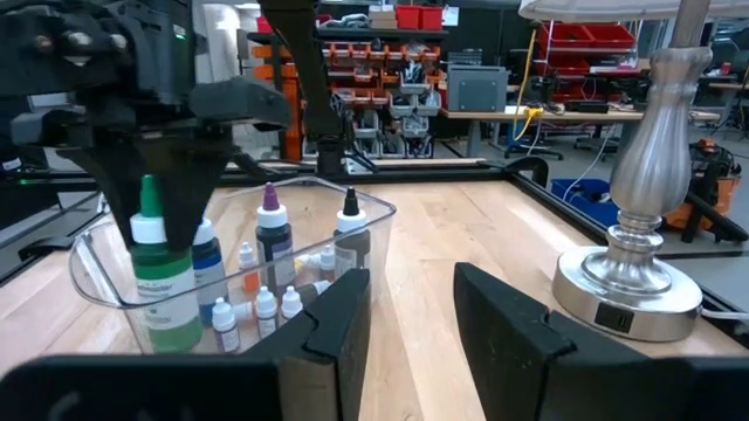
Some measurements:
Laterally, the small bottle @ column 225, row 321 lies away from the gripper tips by 11.1 cm to the left.
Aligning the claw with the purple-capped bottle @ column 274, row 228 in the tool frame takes 9.5 cm to the left and 6.8 cm down.
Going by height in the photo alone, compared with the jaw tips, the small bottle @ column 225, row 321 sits lower.
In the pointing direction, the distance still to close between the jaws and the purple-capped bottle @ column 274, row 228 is 19.6 cm.
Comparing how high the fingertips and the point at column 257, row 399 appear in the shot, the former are higher.
